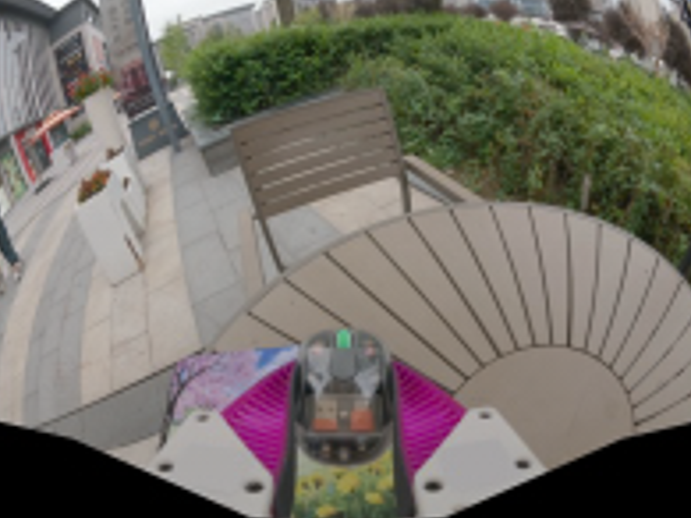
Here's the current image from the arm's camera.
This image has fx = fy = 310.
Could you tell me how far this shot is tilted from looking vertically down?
48 deg.
